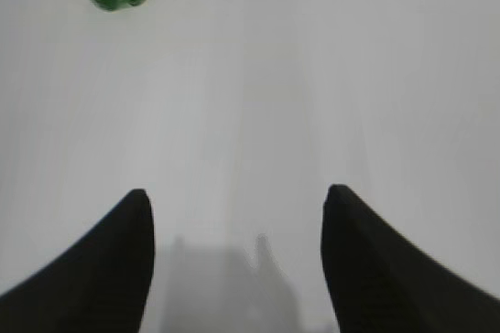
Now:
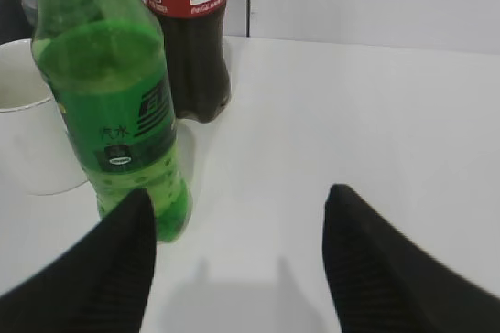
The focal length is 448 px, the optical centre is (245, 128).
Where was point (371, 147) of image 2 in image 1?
out of view
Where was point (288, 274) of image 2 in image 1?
[223, 21]
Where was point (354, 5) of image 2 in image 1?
out of view
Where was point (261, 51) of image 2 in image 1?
out of view
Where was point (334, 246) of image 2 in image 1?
on the gripper
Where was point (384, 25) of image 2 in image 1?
out of view
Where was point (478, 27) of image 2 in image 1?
out of view
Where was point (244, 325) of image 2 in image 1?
[193, 47]
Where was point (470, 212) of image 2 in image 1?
out of view
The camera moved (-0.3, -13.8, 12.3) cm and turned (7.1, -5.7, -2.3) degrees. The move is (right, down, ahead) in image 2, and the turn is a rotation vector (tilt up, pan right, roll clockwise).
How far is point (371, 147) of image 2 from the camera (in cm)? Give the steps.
Same point in image 1: out of view, so can't triangulate
Depth ~ 35.4 cm
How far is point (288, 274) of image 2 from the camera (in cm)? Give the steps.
Same point in image 1: (223, 21)
Lens distortion: small
Corrected for the turn = (223, 21) rotated by (-7.1, 5.7, 2.3) degrees = (271, 78)
Parallax in y = 78 - 274 = -196 px
Pixels from centre = 78 - 128 = -50 px
Depth = (focal length * move down - pixels from centre * move ahead) / parallax = (448 * (-13.8) - (-50) * 12.3) / (-196) = (-6182.4 - (-615)) / (-196) = -5567.4 / (-196) = 28.4 cm
